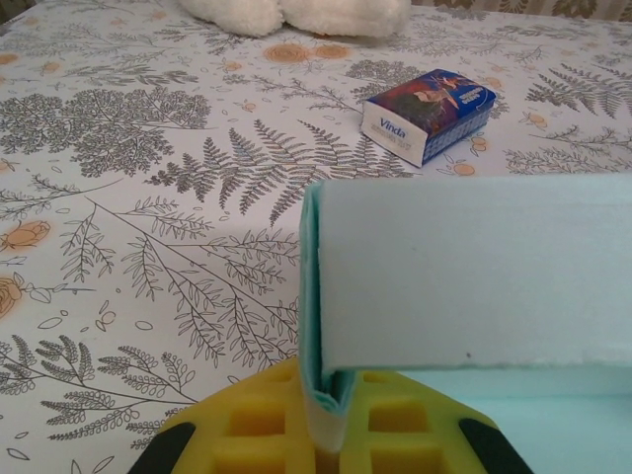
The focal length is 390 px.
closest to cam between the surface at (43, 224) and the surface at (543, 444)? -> the surface at (543, 444)
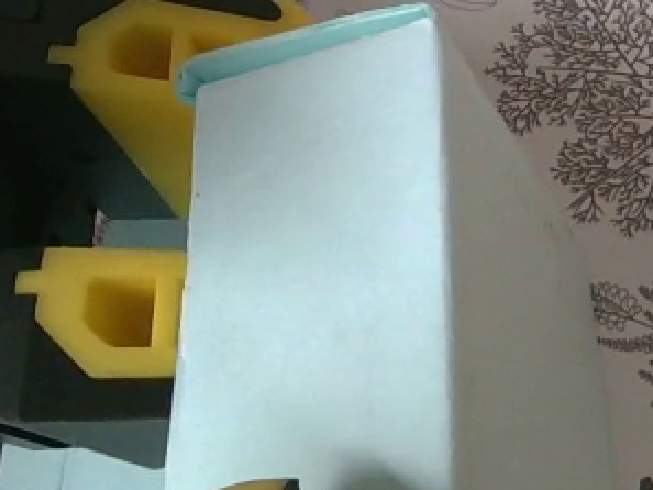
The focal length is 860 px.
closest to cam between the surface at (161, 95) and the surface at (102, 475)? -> the surface at (161, 95)
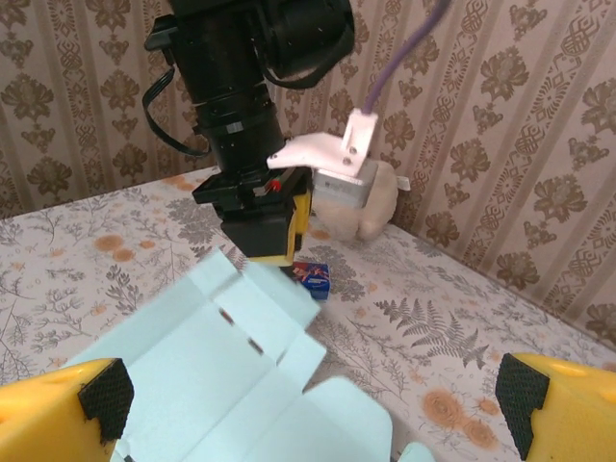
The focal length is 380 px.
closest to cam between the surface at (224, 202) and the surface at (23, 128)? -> the surface at (224, 202)
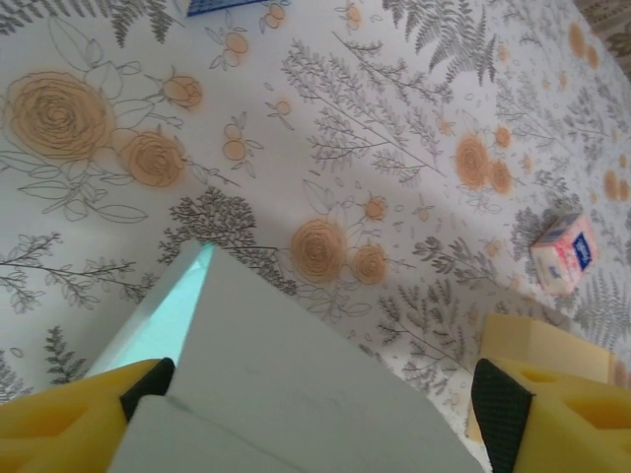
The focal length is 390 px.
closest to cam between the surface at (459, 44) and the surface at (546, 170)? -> the surface at (459, 44)
